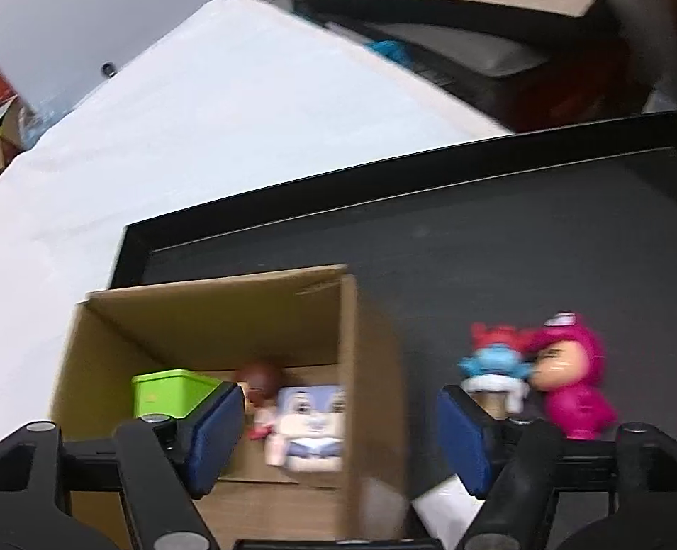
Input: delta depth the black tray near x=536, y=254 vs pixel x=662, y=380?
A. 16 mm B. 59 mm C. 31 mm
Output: B
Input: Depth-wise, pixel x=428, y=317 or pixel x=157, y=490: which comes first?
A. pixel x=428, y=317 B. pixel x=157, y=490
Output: B
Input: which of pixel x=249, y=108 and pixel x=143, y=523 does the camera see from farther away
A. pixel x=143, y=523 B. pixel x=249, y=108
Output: B
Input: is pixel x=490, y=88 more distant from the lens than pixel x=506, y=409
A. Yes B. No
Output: A
